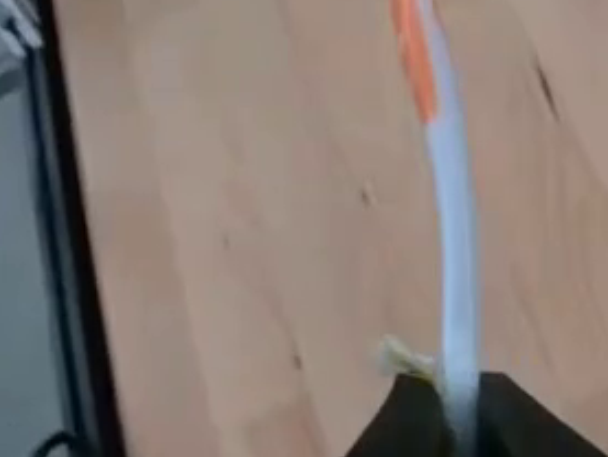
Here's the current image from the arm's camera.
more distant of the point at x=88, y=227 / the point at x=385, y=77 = the point at x=88, y=227
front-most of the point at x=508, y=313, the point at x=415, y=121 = the point at x=508, y=313
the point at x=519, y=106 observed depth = 29.2 cm
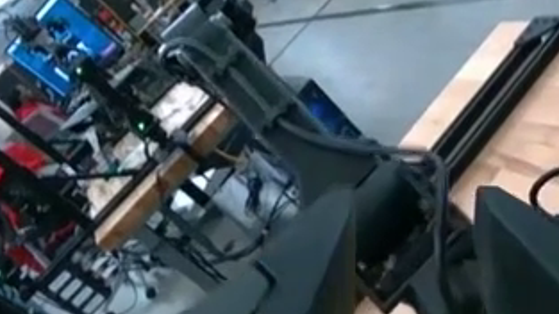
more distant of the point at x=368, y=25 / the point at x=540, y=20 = the point at x=368, y=25
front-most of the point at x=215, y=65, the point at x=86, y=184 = the point at x=215, y=65
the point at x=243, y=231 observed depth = 281.5 cm
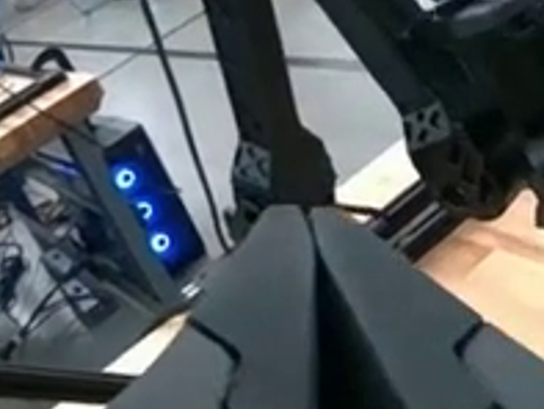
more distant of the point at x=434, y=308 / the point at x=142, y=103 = the point at x=142, y=103
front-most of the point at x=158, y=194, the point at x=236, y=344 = the point at x=236, y=344
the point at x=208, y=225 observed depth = 303.6 cm
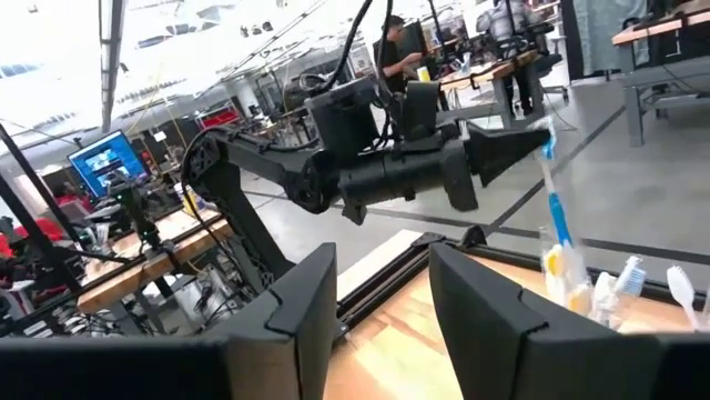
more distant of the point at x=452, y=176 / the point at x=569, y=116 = the point at x=569, y=116
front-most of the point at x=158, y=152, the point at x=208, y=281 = the point at x=208, y=281
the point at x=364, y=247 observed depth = 288.9 cm
